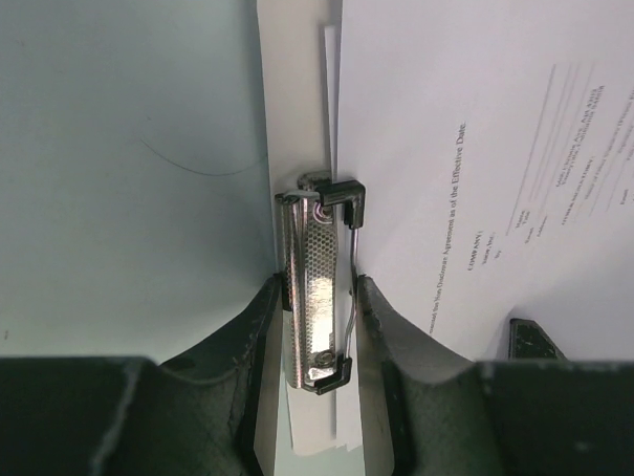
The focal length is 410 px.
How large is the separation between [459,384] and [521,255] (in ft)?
0.655

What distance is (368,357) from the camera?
0.094 meters

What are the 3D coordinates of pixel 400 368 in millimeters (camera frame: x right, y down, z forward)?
(14, 22, 71)

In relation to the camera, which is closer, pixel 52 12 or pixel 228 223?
pixel 52 12

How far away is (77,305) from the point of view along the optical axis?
10.7cm

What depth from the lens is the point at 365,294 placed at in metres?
0.127

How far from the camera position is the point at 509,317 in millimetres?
246

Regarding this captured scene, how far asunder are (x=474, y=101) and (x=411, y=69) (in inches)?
1.31

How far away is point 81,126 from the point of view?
0.090 meters

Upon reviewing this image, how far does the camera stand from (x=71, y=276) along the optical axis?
0.338 feet

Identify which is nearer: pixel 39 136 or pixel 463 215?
pixel 39 136

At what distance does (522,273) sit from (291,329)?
148 mm

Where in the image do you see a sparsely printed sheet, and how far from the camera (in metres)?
[489, 152], 0.162 metres

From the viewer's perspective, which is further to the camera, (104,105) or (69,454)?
(104,105)

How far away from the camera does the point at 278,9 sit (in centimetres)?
10.2

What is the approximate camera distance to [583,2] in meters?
0.149

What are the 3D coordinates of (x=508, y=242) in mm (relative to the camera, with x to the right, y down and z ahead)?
(96, 2, 204)

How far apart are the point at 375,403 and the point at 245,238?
0.065 meters
